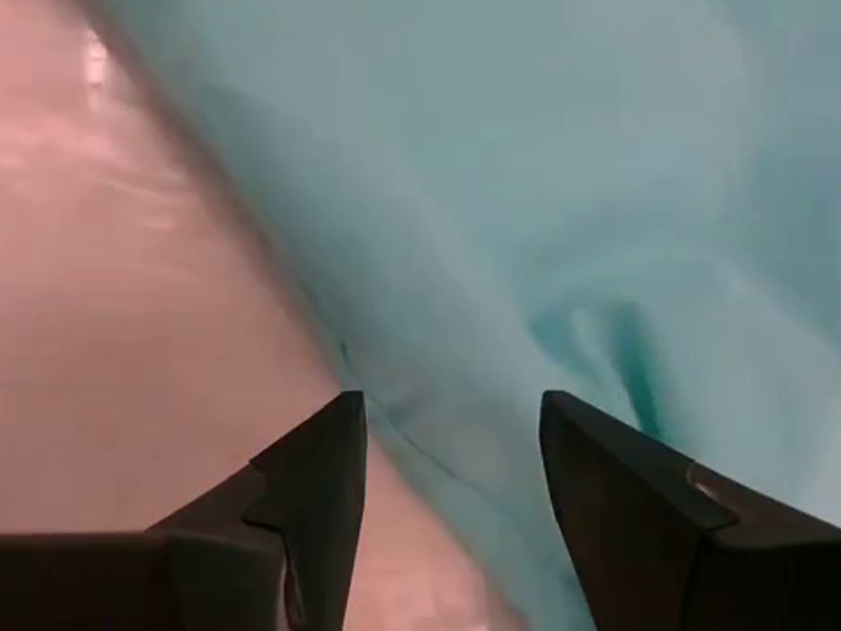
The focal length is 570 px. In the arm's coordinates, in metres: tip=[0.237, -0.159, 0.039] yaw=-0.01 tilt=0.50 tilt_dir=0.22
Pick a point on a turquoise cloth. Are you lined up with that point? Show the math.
Turquoise cloth: pixel (600, 198)
Spot straight below the gripper: (361, 359)
Error right in the image ≈ 0.070 m
Error up in the image ≈ 0.040 m
Image right, in the arm's axes = (cos(yaw), sin(yaw)) = (cos(-0.01), sin(-0.01)) = (1.000, -0.010)
Image up, in the arm's axes = (-sin(yaw), cos(yaw)) = (0.010, 1.000)
Move = error right · image right + error up · image up = 0.070 · (1.000, -0.010) + 0.040 · (0.010, 1.000) = (0.070, 0.039) m
Target = tip + move = (0.237, -0.159) + (0.070, 0.039) = (0.307, -0.120) m
Distance to move = √(0.070² + 0.039²) = 0.080 m
Lined up (within 0.02 m)? 0.080 ≥ 0.02, so no
